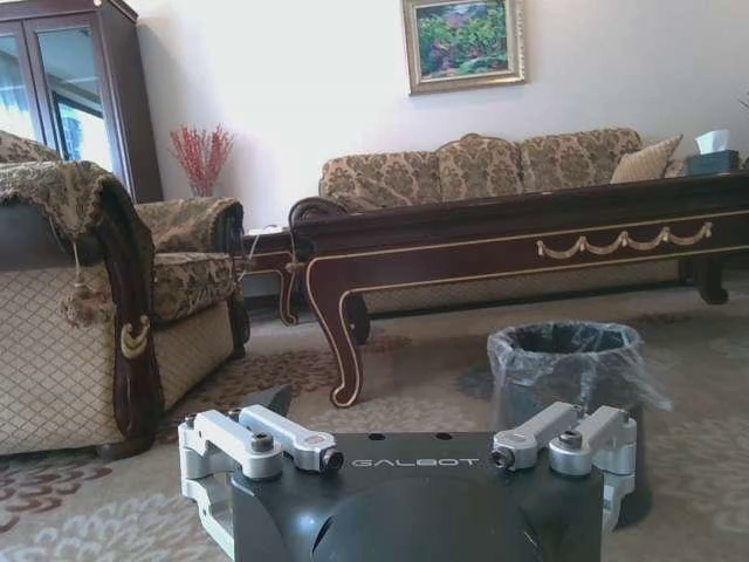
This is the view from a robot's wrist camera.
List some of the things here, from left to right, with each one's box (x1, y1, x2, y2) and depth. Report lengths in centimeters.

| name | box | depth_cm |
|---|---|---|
| dark wooden cabinet | [0, 0, 163, 203] | 277.3 |
| patterned armchair | [0, 132, 249, 458] | 94.0 |
| beige cushion | [0, 130, 61, 163] | 159.0 |
| beige cushion | [153, 253, 235, 324] | 128.5 |
| wooden side table | [243, 228, 301, 325] | 243.8 |
| dark wooden coffee table | [291, 172, 749, 407] | 118.2 |
| floral sofa | [319, 129, 681, 313] | 290.1 |
| beige cushion | [319, 152, 441, 208] | 288.6 |
| beige cushion | [330, 192, 384, 213] | 241.2 |
| framed painting | [401, 0, 525, 95] | 309.4 |
| beige cushion | [437, 133, 522, 201] | 290.1 |
| black trash can | [488, 322, 671, 527] | 62.2 |
| beige cushion | [520, 128, 643, 192] | 285.5 |
| beige cushion | [611, 135, 683, 184] | 250.6 |
| beige cushion | [664, 158, 688, 178] | 235.4 |
| tissue box | [687, 150, 740, 176] | 146.6 |

